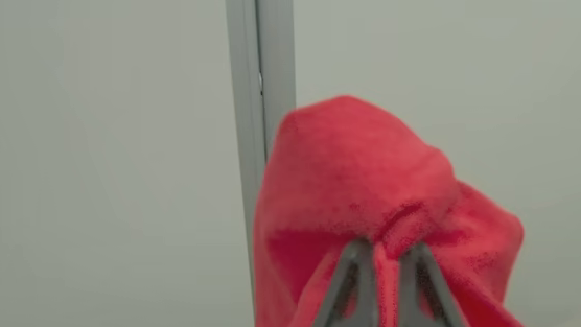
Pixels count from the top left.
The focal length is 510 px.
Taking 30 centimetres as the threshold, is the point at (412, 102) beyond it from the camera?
Yes
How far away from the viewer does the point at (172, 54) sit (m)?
About 0.567 metres from the camera.
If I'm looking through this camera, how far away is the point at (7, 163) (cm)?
Close to 54.6 centimetres.
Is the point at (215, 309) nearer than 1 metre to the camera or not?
Yes
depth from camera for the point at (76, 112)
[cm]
The point at (76, 112) sits about 55.3 centimetres away.
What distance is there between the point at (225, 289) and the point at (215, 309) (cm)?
Estimated: 2.9 centimetres.
